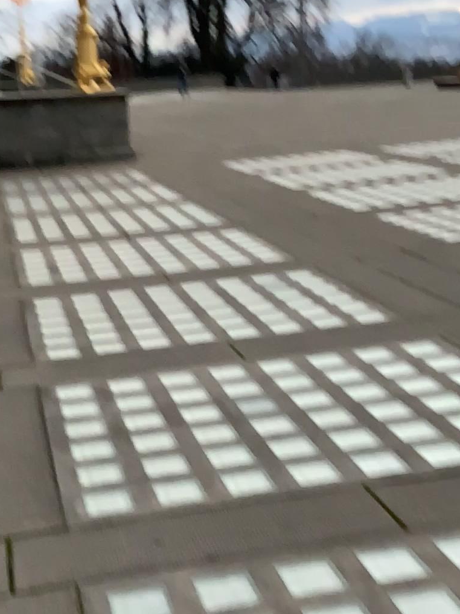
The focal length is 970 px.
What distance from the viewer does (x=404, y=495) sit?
137 inches

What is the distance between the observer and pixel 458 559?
3.07 metres

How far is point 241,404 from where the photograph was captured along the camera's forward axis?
4.31m

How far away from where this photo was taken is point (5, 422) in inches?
168

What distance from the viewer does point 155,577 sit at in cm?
299

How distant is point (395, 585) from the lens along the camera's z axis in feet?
9.49

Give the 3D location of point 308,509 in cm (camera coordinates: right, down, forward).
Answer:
(28, 71, 338)

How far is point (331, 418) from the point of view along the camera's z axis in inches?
166

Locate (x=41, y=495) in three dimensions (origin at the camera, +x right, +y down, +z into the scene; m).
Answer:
(-0.72, 0.73, 3.66)

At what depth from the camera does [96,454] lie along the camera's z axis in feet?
13.4

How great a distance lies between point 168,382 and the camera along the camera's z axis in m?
4.57
